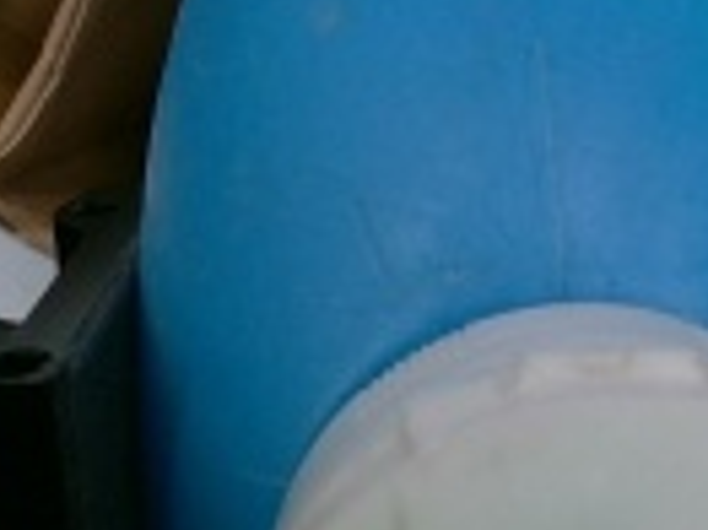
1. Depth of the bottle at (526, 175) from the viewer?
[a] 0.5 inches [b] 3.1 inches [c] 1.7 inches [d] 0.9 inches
[b]
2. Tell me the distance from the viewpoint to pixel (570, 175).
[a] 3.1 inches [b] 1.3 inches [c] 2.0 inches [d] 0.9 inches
[a]
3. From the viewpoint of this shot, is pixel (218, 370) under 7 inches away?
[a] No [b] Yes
[b]
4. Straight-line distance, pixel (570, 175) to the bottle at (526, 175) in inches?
0.1 inches
